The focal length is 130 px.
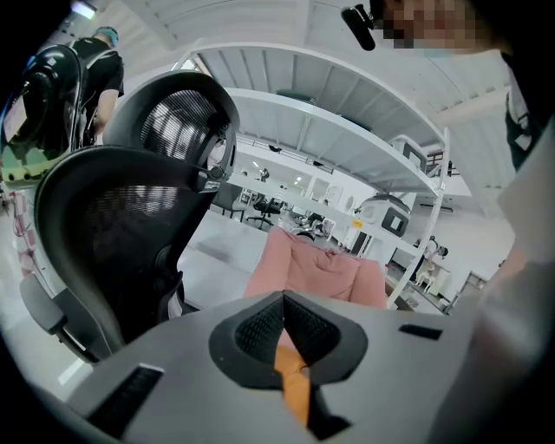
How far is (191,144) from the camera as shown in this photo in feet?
0.627

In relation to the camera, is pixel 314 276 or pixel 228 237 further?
pixel 228 237

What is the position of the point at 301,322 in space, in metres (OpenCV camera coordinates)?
(0.016, 0.070, 0.078)

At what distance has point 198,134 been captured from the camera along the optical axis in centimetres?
19.2

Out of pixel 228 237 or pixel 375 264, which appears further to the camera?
pixel 228 237

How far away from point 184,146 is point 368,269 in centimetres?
81.5

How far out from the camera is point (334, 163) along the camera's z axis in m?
1.006

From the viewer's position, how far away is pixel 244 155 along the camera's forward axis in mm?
5068

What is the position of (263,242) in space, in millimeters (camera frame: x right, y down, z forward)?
(-114, 140, 939)

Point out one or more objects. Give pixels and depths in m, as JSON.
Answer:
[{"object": "cushion", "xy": [314, 270], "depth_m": 0.528}]

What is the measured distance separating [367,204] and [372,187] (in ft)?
1.242

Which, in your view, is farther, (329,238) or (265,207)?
(329,238)

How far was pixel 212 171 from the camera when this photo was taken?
220 mm

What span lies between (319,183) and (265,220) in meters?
3.383

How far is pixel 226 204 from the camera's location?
1284mm

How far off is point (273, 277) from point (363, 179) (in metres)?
1.129

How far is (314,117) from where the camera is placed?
1.603 ft

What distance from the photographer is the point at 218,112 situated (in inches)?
7.45
